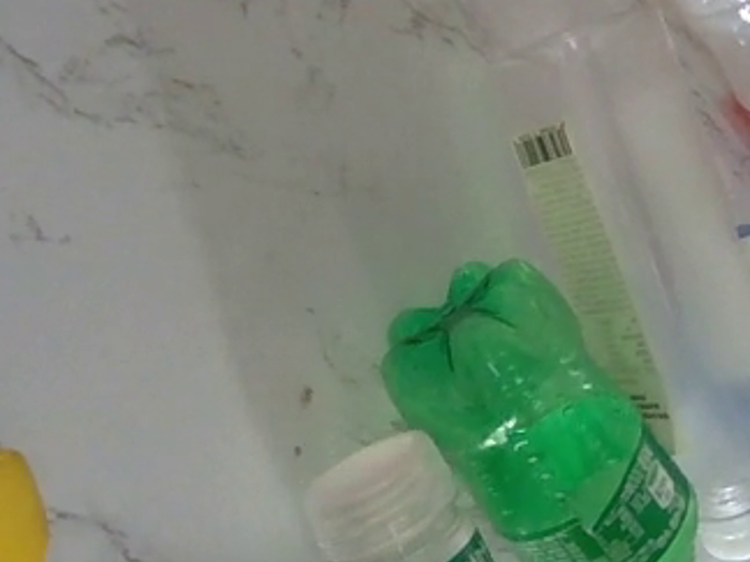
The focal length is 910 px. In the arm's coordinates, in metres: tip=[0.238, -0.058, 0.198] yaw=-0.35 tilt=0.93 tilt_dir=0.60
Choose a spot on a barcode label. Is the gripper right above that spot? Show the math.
Barcode label: pixel (545, 144)
Going straight down, the gripper lands at: (70, 435)
Error right in the picture ≈ 0.138 m
Error up in the picture ≈ 0.097 m
Picture right, in the arm's axes = (cos(yaw), sin(yaw)) = (cos(-0.35), sin(-0.35)) = (0.939, -0.343)
Picture up, in the arm's axes = (-sin(yaw), cos(yaw)) = (0.343, 0.939)
Move = error right * picture right + error up * picture up = 0.138 * (0.939, -0.343) + 0.097 * (0.343, 0.939) = (0.163, 0.044) m
Target = tip + move = (0.238, -0.058) + (0.163, 0.044) = (0.401, -0.014) m
Length of the move = sqrt(0.163^2 + 0.044^2) = 0.169 m
Lined up (within 0.02 m)? 0.169 >= 0.02, so no
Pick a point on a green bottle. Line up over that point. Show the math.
Green bottle: pixel (494, 373)
Going straight down, the gripper lands at: (70, 435)
Error right in the picture ≈ 0.102 m
Error up in the picture ≈ 0.018 m
Picture right, in the arm's axes = (cos(yaw), sin(yaw)) = (cos(-0.35), sin(-0.35)) = (0.939, -0.343)
Picture up, in the arm's axes = (-sin(yaw), cos(yaw)) = (0.343, 0.939)
Move = error right * picture right + error up * picture up = 0.102 * (0.939, -0.343) + 0.018 * (0.343, 0.939) = (0.102, -0.018) m
Target = tip + move = (0.238, -0.058) + (0.102, -0.018) = (0.340, -0.076) m
Length of the move = sqrt(0.102^2 + (-0.018)^2) = 0.104 m
Lined up already (within 0.02 m)? 0.104 >= 0.02, so no
